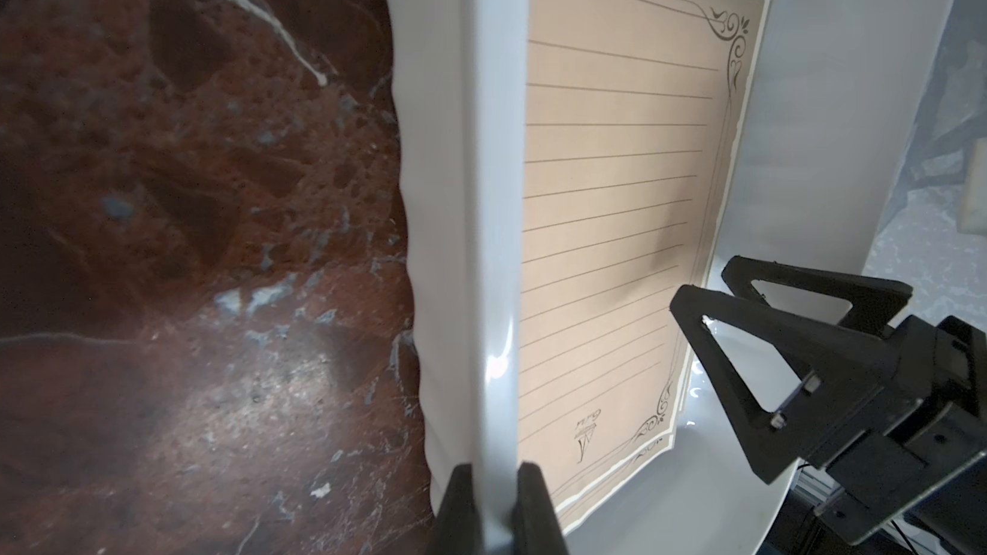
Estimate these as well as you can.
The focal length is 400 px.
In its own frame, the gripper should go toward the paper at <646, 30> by 5.8cm to the right and 9.1cm up.
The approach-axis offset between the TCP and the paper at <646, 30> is 11.7cm.
